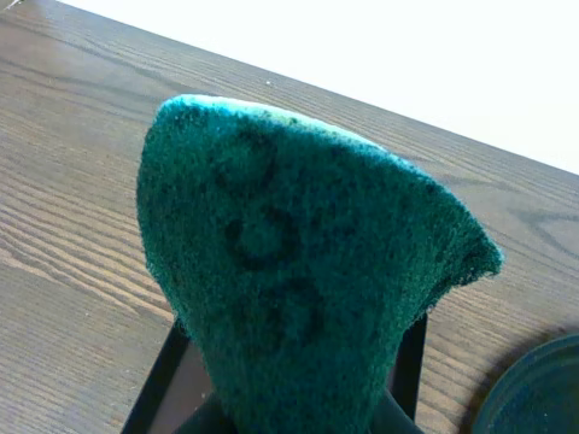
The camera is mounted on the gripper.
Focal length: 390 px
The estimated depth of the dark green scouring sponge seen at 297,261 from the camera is 5.8cm.
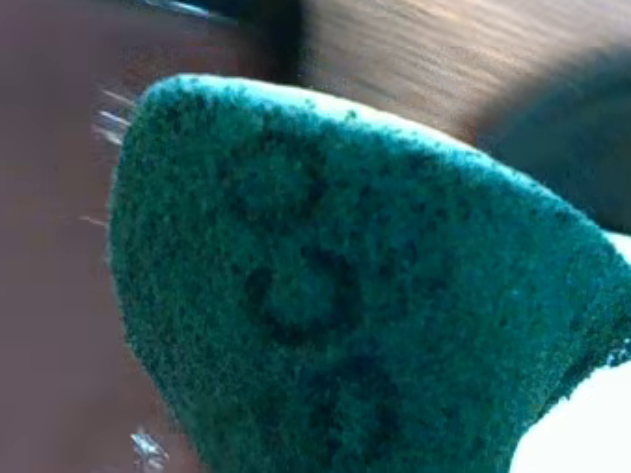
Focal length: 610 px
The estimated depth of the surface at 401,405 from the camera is 5.9cm.
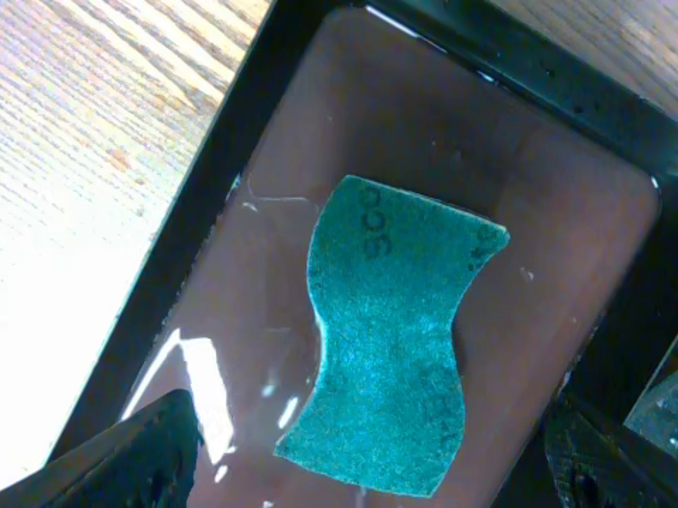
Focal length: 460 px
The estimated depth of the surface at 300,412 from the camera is 18.3cm.
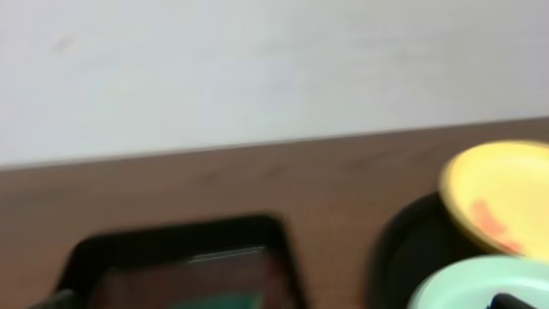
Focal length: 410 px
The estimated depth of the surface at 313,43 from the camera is 58.4cm.
